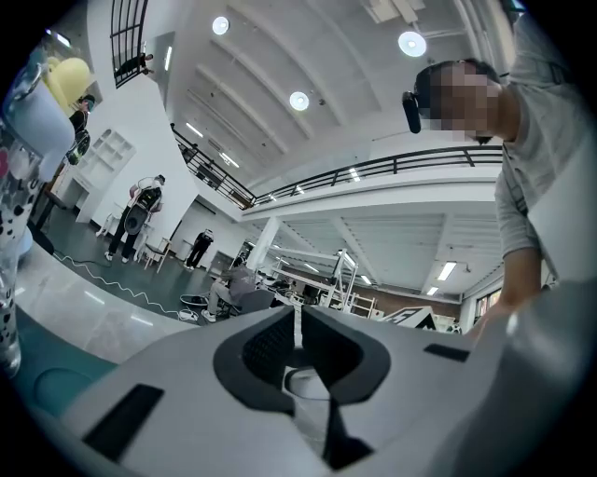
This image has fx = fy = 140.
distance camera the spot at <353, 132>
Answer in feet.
11.7
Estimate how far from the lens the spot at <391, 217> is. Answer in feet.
7.3
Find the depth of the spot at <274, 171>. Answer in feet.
19.6
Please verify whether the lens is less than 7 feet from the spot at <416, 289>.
No
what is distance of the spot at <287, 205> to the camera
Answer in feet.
10.8
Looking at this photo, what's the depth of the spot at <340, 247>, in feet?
14.4
